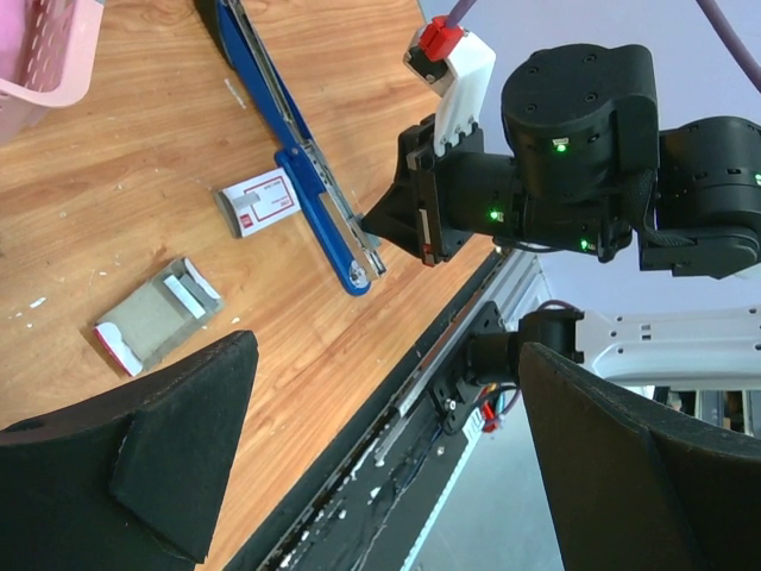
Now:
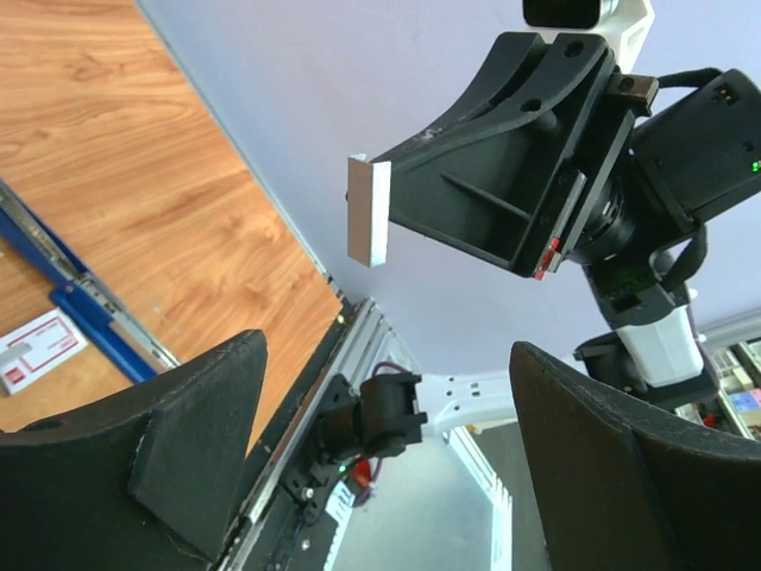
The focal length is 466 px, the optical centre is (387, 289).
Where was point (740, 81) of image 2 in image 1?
moved
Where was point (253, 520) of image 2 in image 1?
[402, 413]
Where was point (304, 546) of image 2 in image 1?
[439, 452]
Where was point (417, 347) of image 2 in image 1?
[564, 297]
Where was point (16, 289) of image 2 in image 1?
[252, 142]
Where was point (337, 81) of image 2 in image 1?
out of view
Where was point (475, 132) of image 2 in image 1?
moved
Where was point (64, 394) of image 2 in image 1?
[276, 250]
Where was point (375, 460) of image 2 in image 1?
[510, 394]
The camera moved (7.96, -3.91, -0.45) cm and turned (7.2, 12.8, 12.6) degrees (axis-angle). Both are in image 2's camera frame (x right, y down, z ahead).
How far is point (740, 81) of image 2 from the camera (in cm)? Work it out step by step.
Match in image 1: it moved, so can't triangulate
Estimated depth ~ 22.1 cm
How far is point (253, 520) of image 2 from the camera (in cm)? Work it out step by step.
Match in image 1: (402, 413)
Lens distortion: small
With the camera's turn undone = (402, 413) rotated by (-7.2, -12.8, -12.6) degrees = (331, 485)
Disparity in x = 331 - 253 = 78 px
Pixels from centre = 331 - 387 = -56 px
Depth = (focal length * move right - pixels from centre * move ahead) / disparity = (466 * 7.96 - (-56) * (-0.45)) / 78 = (3709.36 - 25.2) / 78 = 3684.16 / 78 = 47.2 cm
